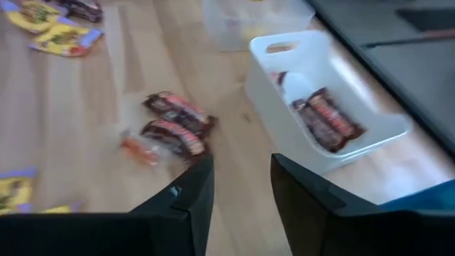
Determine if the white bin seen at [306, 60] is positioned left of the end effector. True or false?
False.

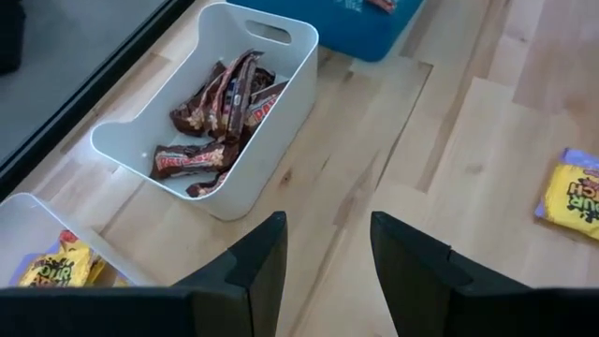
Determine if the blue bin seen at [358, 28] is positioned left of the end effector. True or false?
False.

